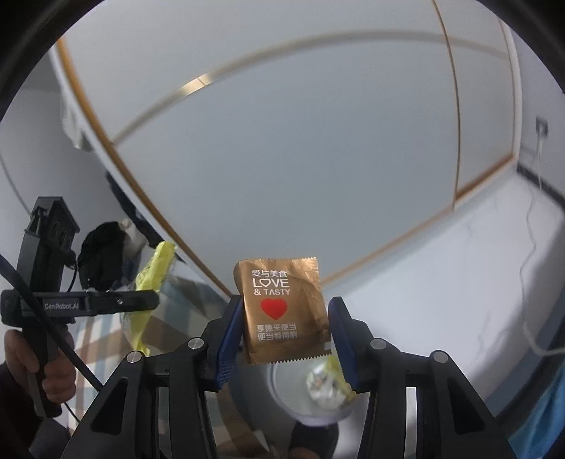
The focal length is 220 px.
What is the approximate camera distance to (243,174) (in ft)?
1.123

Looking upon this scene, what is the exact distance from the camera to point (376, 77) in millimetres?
281

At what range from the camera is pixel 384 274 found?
658 millimetres

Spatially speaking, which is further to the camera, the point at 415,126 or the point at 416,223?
the point at 416,223

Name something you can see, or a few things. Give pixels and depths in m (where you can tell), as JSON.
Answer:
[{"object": "white round bin", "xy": [311, 392], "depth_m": 0.455}, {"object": "white cable", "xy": [540, 148]}, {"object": "yellow wrapper", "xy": [155, 275], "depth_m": 0.212}, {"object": "small gold sachet", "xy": [283, 307], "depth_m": 0.117}]

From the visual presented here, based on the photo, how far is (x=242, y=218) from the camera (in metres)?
0.396

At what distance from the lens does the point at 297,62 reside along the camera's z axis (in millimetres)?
243

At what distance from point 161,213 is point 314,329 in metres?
0.340

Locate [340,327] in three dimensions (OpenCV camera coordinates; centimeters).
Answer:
(2.3, 3.7, 9.1)

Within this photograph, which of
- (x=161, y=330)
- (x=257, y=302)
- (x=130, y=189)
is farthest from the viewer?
(x=161, y=330)

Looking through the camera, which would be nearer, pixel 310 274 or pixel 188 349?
pixel 188 349

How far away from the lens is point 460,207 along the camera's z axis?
1.985ft

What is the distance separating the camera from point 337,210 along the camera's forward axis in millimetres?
452

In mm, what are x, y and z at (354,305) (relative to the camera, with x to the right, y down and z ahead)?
(201, 191, 633)

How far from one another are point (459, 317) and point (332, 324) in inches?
23.99

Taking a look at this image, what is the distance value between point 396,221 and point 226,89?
50.3cm

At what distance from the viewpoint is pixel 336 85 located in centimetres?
28.2

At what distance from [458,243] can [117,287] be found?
1.833 meters
